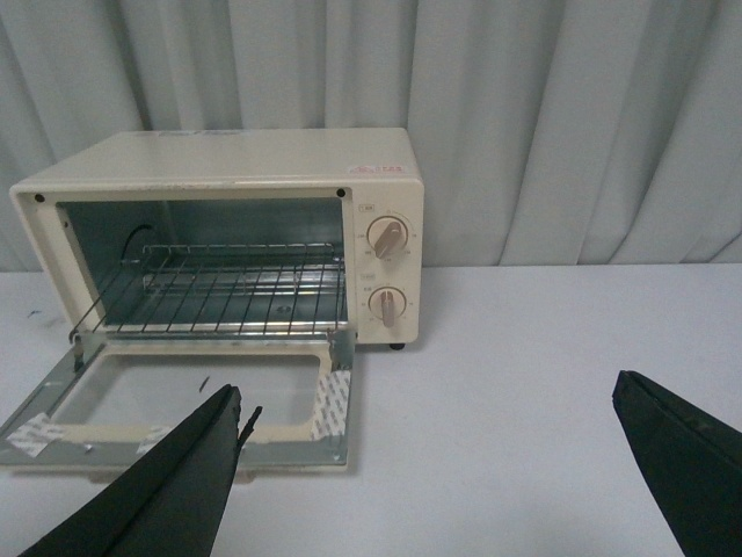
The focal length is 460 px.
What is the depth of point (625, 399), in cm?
9.7
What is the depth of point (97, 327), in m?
0.459
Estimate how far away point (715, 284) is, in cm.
65.1
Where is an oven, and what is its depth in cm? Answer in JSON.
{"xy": [212, 260], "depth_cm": 57.7}
